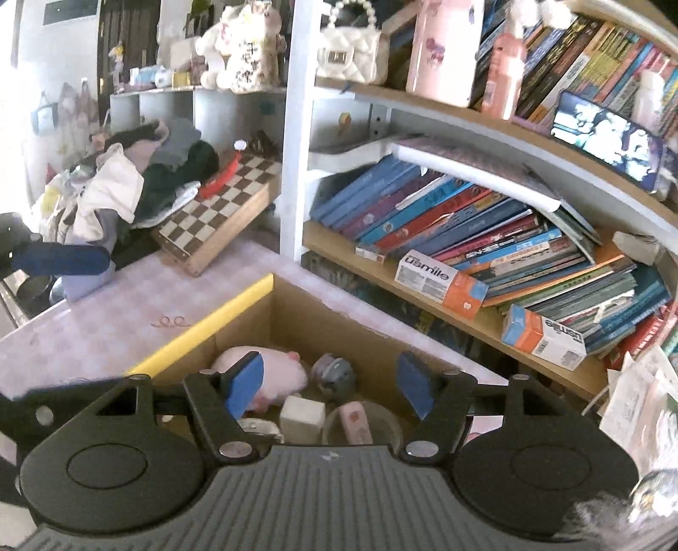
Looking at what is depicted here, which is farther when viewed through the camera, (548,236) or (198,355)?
(548,236)

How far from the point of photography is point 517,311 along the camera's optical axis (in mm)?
415

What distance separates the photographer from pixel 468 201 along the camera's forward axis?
43.2 centimetres

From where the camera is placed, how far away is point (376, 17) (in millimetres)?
333

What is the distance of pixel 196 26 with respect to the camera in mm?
755

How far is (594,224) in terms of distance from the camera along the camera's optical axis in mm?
412

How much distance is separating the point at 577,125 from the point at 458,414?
379 millimetres

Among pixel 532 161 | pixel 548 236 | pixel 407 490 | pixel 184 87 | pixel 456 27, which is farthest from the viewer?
pixel 184 87

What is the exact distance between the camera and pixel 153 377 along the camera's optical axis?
9.79 inches

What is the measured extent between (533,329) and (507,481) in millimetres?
434

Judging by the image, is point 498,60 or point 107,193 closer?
point 498,60

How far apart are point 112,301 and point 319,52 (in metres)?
0.519

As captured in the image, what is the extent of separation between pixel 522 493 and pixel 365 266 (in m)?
0.498

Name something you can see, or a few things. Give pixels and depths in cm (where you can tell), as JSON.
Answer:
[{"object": "white block", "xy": [301, 418], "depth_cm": 28.7}, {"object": "pink plush", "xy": [281, 369], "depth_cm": 32.1}, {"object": "clear round tub", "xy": [356, 424]}, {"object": "grey toy", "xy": [334, 375], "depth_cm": 32.8}, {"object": "bookshelf", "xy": [487, 331], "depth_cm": 43.2}, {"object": "chessboard", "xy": [215, 216], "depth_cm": 52.9}]

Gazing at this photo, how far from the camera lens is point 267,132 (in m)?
0.843

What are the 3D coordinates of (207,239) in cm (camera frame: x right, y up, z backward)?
(-20.5, 7.3, -50.3)

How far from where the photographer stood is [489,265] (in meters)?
0.451

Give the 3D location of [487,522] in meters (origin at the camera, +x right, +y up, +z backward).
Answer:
(0.025, -0.037, -0.034)
